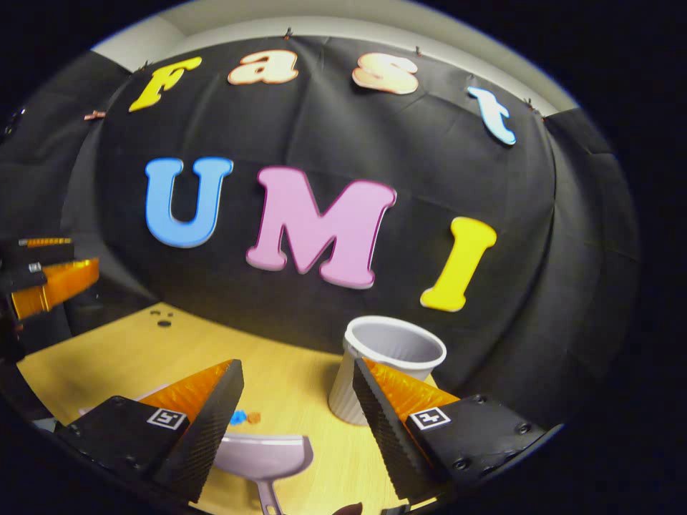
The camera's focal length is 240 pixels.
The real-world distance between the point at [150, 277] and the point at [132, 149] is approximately 20.0in.
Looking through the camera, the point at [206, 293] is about 22.2in away.
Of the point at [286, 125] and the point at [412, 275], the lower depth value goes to the point at [286, 125].
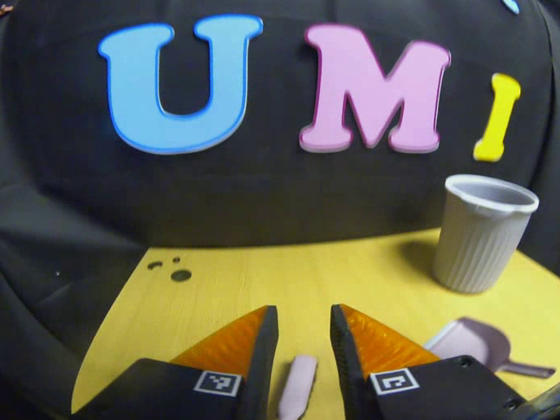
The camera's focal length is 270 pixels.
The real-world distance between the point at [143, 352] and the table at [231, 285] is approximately 10.5in.
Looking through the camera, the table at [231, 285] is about 22.1in away.
